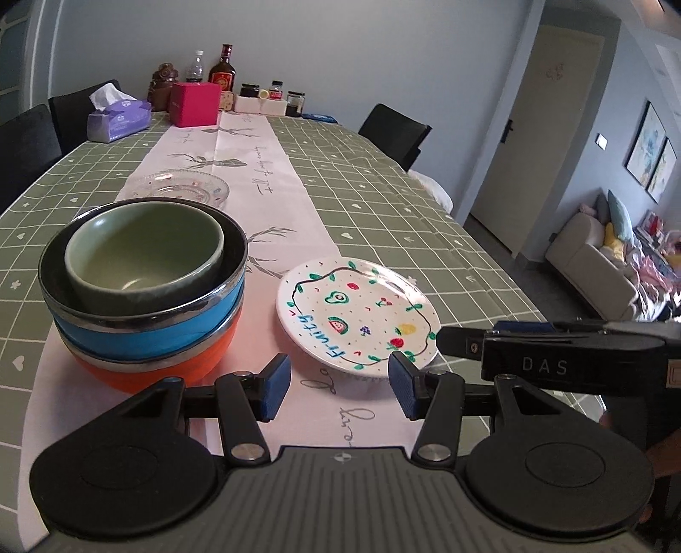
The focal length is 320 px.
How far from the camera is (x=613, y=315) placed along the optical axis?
1.72 m

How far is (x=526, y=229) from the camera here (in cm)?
233.2

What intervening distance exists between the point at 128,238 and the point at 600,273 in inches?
106.83

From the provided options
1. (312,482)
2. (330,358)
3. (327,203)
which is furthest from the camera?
(327,203)

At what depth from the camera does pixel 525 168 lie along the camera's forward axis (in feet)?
7.54

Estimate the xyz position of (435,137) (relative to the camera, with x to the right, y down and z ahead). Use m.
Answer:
(0.454, -0.711, 1.375)

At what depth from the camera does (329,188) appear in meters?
0.55

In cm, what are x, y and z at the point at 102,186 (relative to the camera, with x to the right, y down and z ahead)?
(-37.3, -15.3, 37.6)

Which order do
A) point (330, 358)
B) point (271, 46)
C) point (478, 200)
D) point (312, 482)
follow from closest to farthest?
point (312, 482) → point (330, 358) → point (271, 46) → point (478, 200)

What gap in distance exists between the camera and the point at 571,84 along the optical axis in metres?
1.68

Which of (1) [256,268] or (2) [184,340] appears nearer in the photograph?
(2) [184,340]

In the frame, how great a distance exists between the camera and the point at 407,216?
524 mm

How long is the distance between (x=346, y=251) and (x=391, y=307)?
0.11 metres

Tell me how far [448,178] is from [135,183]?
59.53 inches

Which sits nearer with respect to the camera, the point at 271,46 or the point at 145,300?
the point at 145,300

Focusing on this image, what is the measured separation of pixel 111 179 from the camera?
0.40 meters

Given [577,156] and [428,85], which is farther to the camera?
[577,156]

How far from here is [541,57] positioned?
1.88m

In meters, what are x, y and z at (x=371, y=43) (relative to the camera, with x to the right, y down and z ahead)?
(0.124, -0.976, 1.012)

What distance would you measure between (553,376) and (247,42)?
1291 mm

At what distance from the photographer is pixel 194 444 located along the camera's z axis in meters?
0.06

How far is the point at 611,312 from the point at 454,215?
1.51 meters

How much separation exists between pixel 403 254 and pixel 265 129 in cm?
63.8
